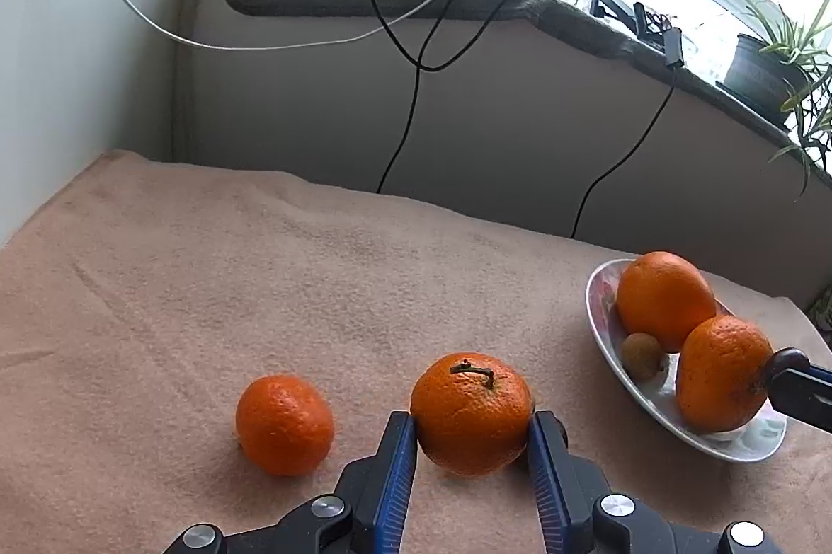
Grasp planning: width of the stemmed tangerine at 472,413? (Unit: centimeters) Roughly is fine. Around 3 cm, I'd say.
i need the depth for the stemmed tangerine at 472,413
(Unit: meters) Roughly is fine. 0.11 m or so.
